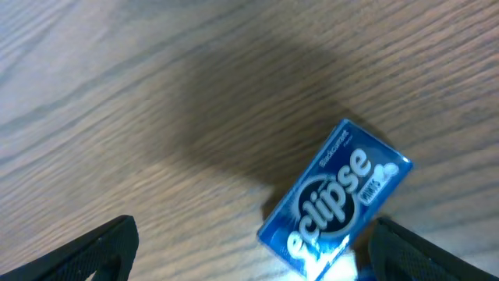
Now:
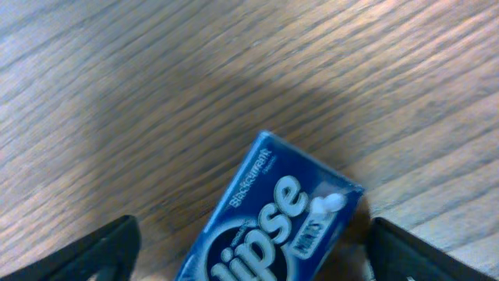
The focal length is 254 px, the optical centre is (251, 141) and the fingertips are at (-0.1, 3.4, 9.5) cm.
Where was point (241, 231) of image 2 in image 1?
[325, 181]
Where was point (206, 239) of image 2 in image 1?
[301, 185]
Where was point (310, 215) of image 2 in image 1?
[373, 176]
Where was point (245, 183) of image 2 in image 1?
[330, 151]
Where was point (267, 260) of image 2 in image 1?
[340, 202]
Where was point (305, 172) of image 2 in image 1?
[372, 147]
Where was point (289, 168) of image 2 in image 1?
[361, 144]
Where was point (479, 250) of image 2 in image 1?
out of view
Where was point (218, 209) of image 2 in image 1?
[310, 167]
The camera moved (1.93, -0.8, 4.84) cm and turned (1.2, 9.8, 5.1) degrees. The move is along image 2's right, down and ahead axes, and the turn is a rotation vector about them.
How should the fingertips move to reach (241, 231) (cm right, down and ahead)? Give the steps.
In image 1: (325, 181)
Lens distortion: small
With the camera's turn undone = (325, 181) rotated by (-1.2, -9.8, -5.1) degrees = (283, 180)
Shift in y = 180 - 231 = -51 px
Pixels from centre = 180 - 141 = 39 px
Depth = (focal length * move down - pixels from centre * move ahead) / shift = (254 * (-0.8) - 39 * 4.84) / (-51) = (-203.2 - 188.76) / (-51) = -391.96 / (-51) = 7.7 cm
Right of the camera = (x - centre x) * depth / focal length = (241 - 251) * 7.7 / 254 = -0.3 cm
Down from the camera = (y - centre y) * depth / focal length = (231 - 141) * 7.7 / 254 = 2.7 cm
Offset = (right, down, depth) - fingertips = (-0.3, 2.7, 7.7) - (-0.1, 3.4, 9.5) = (-0.2, -0.7, -1.8) cm
Between the fingers? maybe
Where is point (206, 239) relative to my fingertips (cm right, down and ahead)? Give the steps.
In image 1: (301, 185)
Lens distortion: small
With the camera's turn undone = (301, 185) rotated by (-1.2, -9.8, -5.1) degrees = (261, 187)
Shift in x = 261 - 206 = 55 px
Pixels from centre = 261 - 251 = 10 px
Depth = (focal length * move right - pixels from centre * move ahead) / shift = (254 * 1.93 - 10 * 4.84) / 55 = (490.22 - 48.4) / 55 = 441.82 / 55 = 8.0 cm
Right of the camera = (x - centre x) * depth / focal length = (206 - 251) * 8.0 / 254 = -1.4 cm
Down from the camera = (y - centre y) * depth / focal length = (239 - 141) * 8.0 / 254 = 3.1 cm
Offset = (right, down, depth) - fingertips = (-1.4, 3.1, 8.0) - (-0.1, 3.4, 9.5) = (-1.3, -0.3, -1.5) cm
Between the fingers? yes
